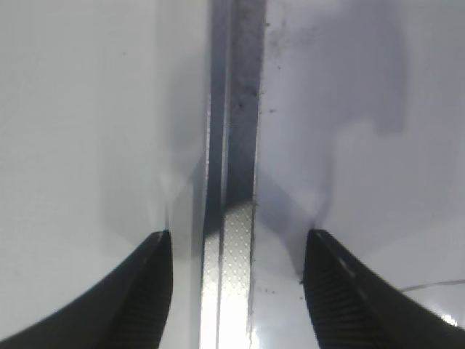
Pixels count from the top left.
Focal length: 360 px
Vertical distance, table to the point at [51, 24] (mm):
0
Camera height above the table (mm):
120
